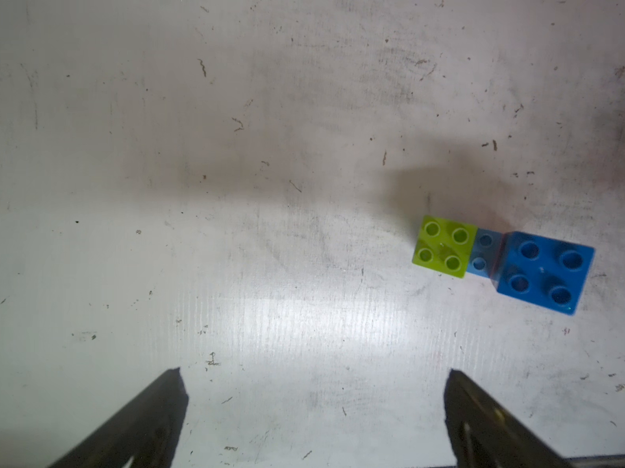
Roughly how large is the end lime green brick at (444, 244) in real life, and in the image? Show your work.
Real span ≈ 3.4 cm
Edges: (438, 271), (450, 220)
Span in the image = sqrt((450 - 438)^2 + (271 - 220)^2) = 52 px
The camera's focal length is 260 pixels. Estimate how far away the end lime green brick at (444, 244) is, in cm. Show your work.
Distance = focal length * real span / span in the image = 260 * 3.4 / 52 = 17.0 cm
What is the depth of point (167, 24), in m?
0.180
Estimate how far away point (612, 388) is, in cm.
27.6
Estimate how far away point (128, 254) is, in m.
0.195
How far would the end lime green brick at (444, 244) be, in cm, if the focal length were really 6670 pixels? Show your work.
Distance = focal length * real span / span in the image = 6670 * 3.4 / 52 = 436.1 cm
